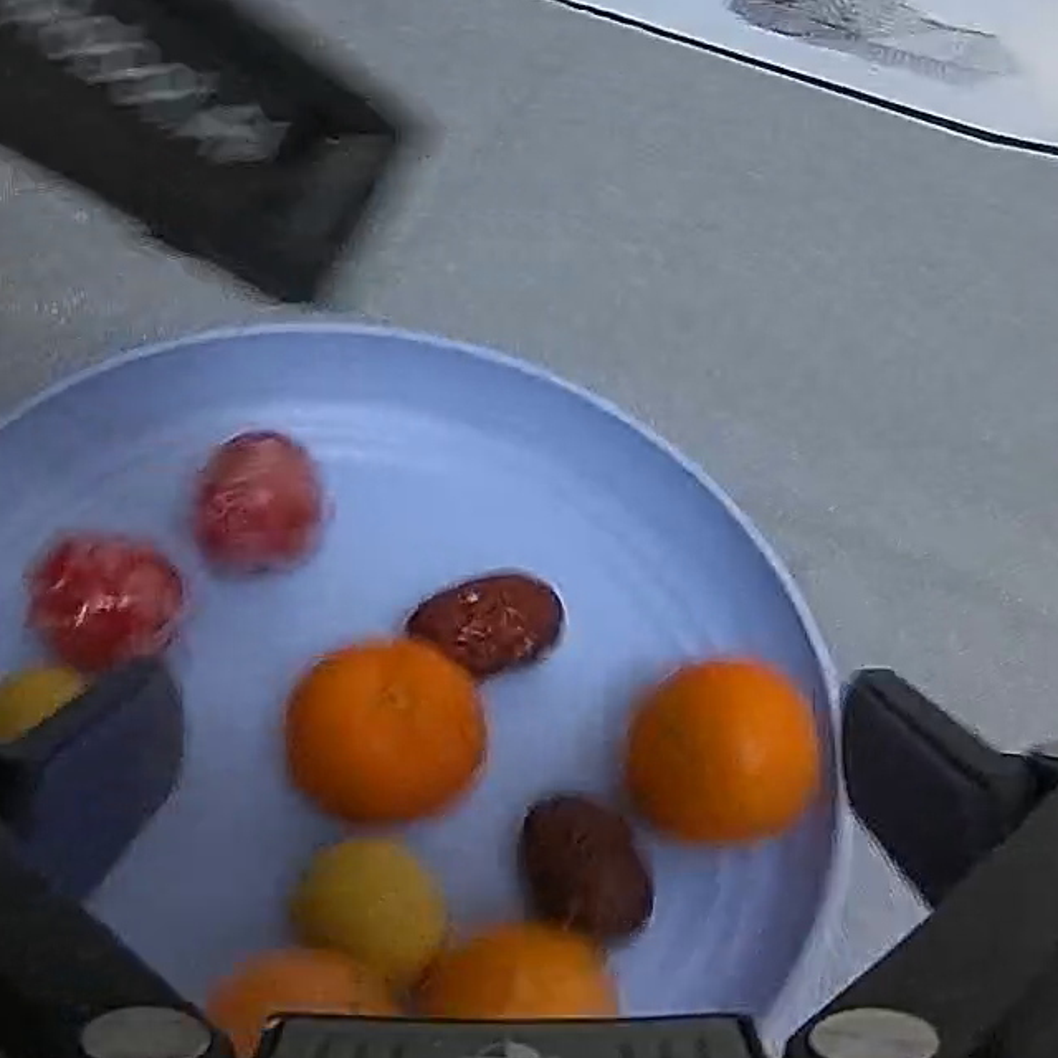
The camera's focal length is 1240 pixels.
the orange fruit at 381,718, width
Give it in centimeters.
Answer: 3.7 cm
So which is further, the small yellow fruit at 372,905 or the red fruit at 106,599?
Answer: The red fruit
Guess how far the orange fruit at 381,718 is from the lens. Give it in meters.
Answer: 0.219 m
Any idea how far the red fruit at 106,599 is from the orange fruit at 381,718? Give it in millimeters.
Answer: 59 mm
